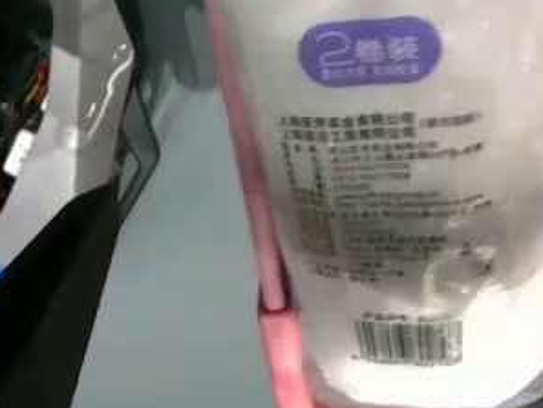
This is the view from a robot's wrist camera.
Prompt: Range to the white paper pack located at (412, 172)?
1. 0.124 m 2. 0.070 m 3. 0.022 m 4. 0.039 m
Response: 1. 0.124 m

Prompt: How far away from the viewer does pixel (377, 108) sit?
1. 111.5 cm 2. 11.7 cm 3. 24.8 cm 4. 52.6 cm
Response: 2. 11.7 cm

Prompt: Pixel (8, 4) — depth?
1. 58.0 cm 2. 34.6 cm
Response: 1. 58.0 cm

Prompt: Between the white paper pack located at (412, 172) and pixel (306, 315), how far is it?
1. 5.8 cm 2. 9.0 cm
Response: 1. 5.8 cm

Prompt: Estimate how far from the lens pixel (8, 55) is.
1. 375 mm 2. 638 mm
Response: 2. 638 mm

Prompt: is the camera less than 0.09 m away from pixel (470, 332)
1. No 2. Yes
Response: 1. No

